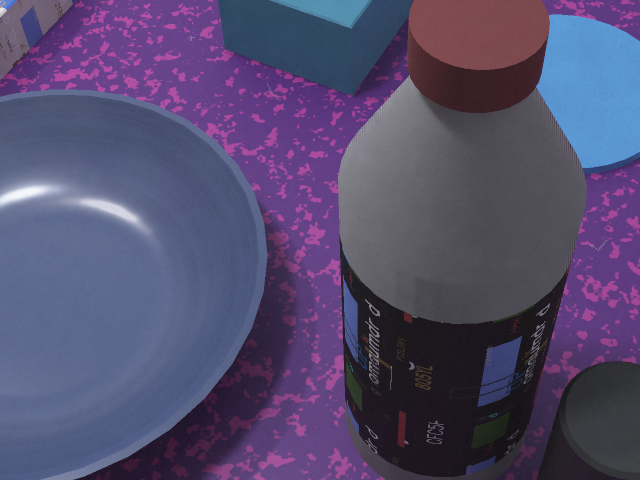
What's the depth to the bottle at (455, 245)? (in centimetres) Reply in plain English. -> Roughly 25.6 cm from the viewpoint.
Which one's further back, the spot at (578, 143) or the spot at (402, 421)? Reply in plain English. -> That's the spot at (578, 143).
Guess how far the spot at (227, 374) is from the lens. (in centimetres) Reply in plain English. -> The camera is 39.1 cm from the spot at (227, 374).
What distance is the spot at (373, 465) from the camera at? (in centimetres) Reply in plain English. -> Somewhere near 36.4 cm.
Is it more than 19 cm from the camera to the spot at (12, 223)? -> Yep
